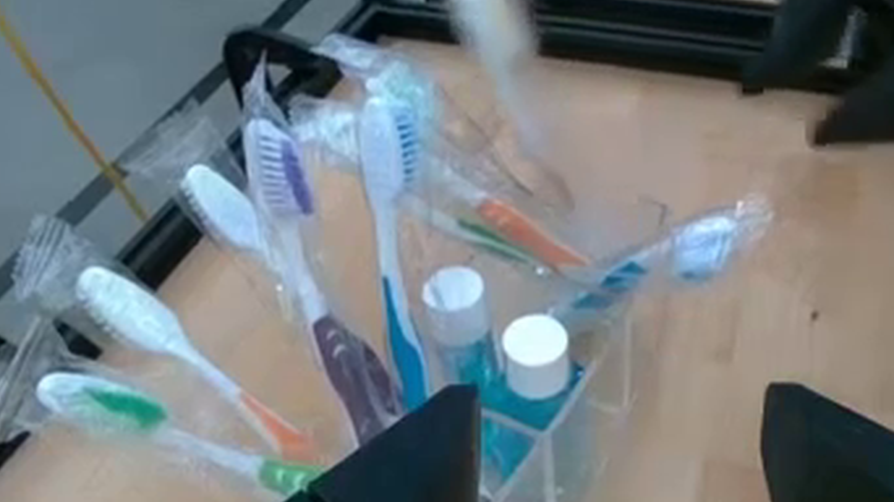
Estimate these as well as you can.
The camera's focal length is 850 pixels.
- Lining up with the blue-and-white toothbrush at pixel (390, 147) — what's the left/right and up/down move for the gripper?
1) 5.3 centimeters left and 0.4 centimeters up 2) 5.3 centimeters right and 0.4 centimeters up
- 1
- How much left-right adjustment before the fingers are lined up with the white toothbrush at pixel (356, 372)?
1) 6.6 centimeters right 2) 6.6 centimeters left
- 2
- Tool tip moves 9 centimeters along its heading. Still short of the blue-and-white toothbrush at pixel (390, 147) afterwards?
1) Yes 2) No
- 1
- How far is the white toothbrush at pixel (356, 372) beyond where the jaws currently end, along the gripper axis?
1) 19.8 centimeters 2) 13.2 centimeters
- 2
